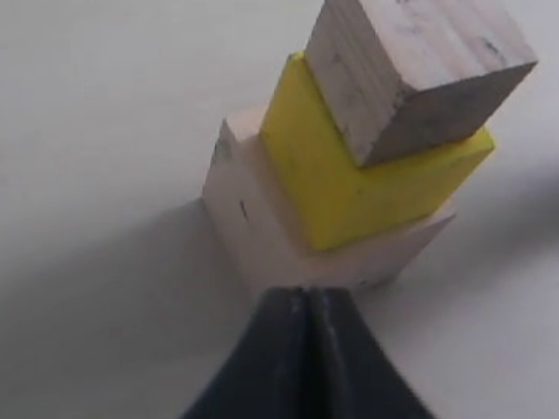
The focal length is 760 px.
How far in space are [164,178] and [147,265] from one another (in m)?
0.050

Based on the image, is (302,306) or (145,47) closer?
(302,306)

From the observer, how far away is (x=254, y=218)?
0.338 m

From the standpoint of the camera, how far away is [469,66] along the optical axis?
22.8 cm

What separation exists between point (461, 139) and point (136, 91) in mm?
214

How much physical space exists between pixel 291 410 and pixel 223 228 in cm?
29.9

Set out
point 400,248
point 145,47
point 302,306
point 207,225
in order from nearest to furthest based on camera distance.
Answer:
point 302,306 < point 400,248 < point 207,225 < point 145,47

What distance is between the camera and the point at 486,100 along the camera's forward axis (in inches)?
9.78

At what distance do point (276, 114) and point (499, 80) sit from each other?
0.095 meters

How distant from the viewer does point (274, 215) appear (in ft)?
1.035

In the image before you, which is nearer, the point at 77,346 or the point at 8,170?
the point at 77,346

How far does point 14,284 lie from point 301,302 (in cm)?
28.3

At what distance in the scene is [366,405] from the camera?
0.084m

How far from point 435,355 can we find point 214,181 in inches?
5.52

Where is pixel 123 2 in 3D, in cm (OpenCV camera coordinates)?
(-9.3, -12.3, 45.2)

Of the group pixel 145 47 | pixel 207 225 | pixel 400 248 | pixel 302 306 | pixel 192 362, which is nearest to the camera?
pixel 302 306

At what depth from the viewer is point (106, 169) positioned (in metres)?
0.400

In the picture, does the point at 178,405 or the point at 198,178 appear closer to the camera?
the point at 178,405

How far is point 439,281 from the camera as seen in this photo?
0.407m

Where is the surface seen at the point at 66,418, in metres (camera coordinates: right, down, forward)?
(-0.091, 0.088, 0.342)

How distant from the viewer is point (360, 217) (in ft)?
0.945

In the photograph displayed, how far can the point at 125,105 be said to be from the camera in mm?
420

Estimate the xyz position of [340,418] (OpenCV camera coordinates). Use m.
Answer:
(0.006, 0.022, 0.083)
